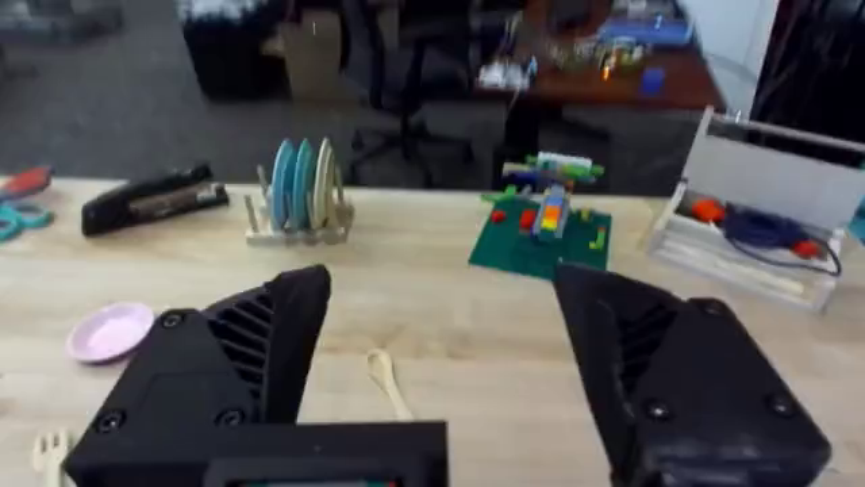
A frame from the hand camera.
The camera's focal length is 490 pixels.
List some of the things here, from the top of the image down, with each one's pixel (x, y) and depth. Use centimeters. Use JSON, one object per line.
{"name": "cardboard box", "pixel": [310, 50], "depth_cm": 320.0}
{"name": "black office chair", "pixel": [398, 81], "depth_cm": 217.3}
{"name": "blue plate", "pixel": [304, 168], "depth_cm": 58.1}
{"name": "blue plate", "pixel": [283, 176], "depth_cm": 57.8}
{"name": "black stapler", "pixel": [176, 192], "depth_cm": 68.1}
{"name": "white wooden toolbox", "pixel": [823, 196], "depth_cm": 56.4}
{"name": "teal scissors", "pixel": [16, 215], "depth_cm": 66.0}
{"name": "dark blue cable", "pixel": [742, 227], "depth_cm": 57.3}
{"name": "green building block baseplate", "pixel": [503, 245], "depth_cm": 62.7}
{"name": "pink plate", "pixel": [112, 332], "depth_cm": 50.8}
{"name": "wooden fork", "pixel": [50, 448], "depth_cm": 41.3}

